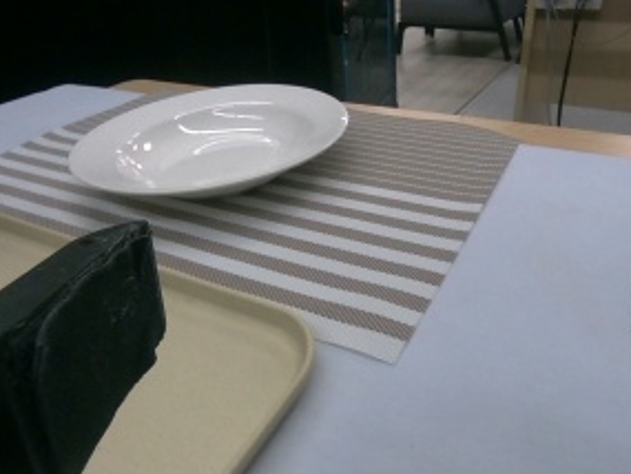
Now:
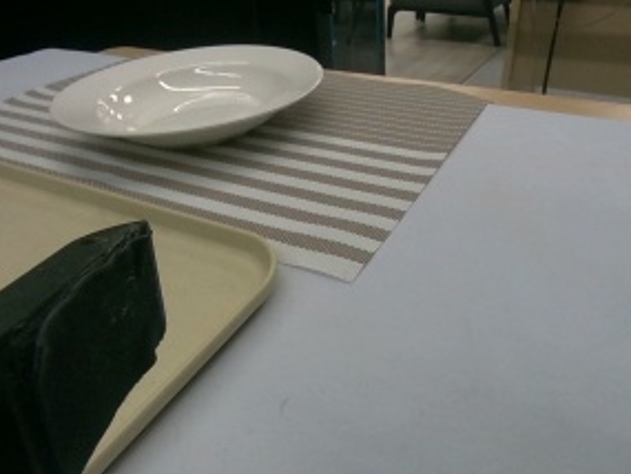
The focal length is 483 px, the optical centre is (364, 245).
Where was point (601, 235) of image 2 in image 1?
out of view
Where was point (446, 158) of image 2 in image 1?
[482, 209]
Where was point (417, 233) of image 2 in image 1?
[460, 302]
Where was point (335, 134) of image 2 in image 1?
[363, 181]
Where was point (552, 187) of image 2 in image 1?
[600, 244]
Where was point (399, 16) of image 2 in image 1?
[408, 32]
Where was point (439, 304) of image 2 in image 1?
[493, 392]
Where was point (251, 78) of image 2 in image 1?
[272, 120]
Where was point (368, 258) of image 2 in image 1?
[409, 333]
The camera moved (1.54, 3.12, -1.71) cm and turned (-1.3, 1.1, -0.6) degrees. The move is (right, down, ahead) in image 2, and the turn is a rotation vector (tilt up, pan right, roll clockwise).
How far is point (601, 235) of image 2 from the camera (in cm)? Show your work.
In image 1: out of view, so can't triangulate
Depth by eye ≈ 26.1 cm
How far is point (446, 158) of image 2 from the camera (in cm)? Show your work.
In image 1: (482, 209)
Lens distortion: small
With the camera's turn undone = (482, 209) rotated by (1.3, -1.1, 0.6) degrees = (473, 199)
Disparity in y = 199 - 158 = 41 px
Pixels from centre = 199 - 245 = -46 px
Depth = (focal length * move down - pixels from centre * move ahead) / disparity = (483 * 3.12 - (-46) * (-1.71)) / 41 = (1506.96 - 78.66) / 41 = 1428.3 / 41 = 34.8 cm
